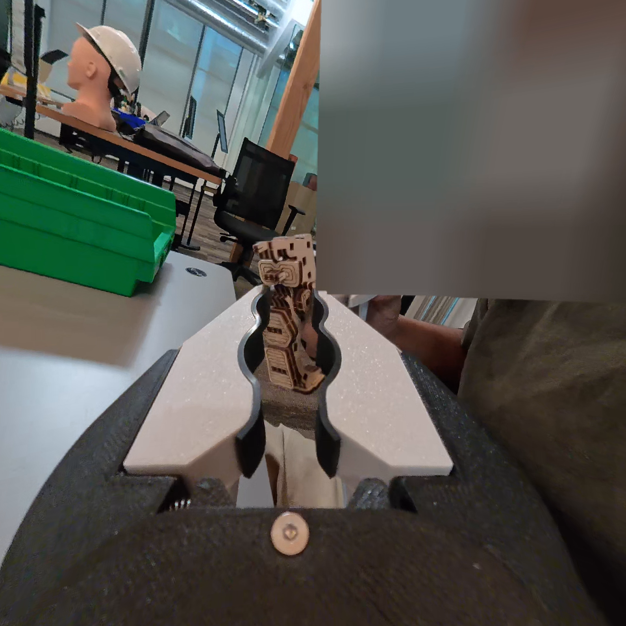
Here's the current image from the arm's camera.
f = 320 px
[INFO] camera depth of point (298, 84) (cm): 242
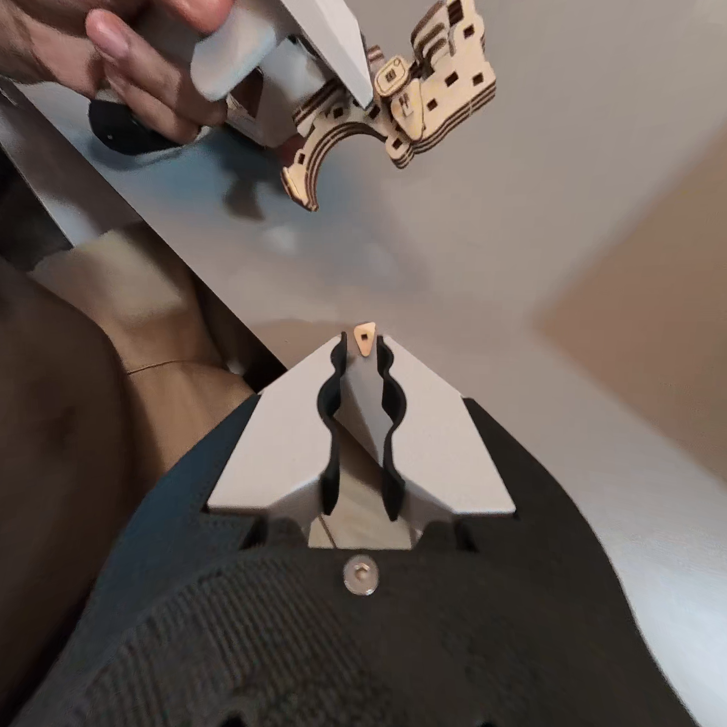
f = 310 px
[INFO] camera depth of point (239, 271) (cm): 18
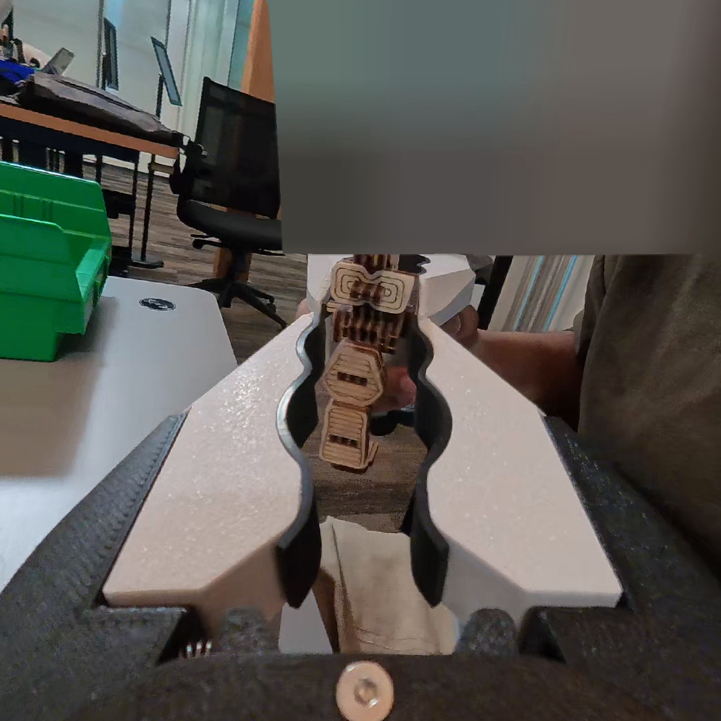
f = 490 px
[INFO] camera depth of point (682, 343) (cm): 22
